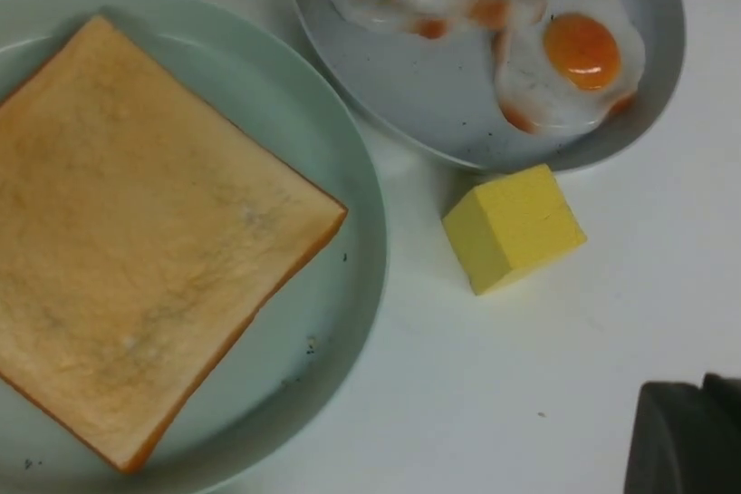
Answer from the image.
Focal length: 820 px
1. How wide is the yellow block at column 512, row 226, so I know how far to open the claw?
47 millimetres.
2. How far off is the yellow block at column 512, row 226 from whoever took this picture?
301 millimetres.
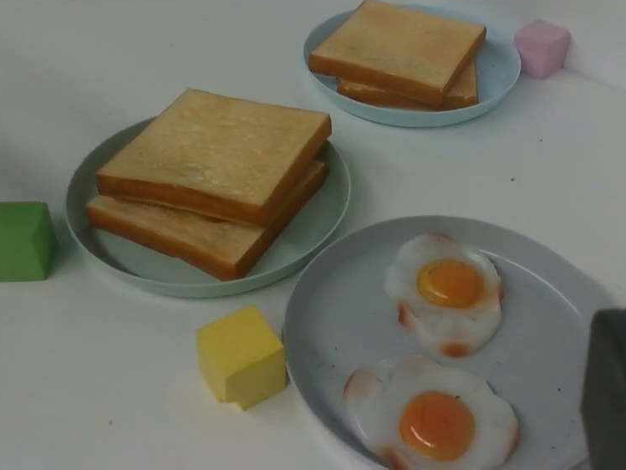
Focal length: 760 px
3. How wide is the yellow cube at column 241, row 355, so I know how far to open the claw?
46 millimetres.
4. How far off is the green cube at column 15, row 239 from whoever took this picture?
443 millimetres.
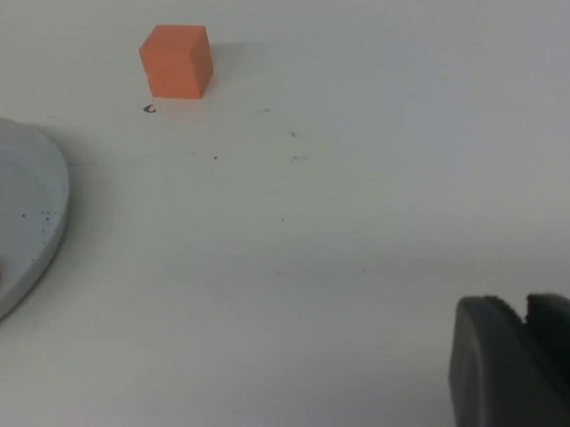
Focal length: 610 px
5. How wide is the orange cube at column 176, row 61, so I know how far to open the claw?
49 millimetres.
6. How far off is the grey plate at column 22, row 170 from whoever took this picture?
369 millimetres.
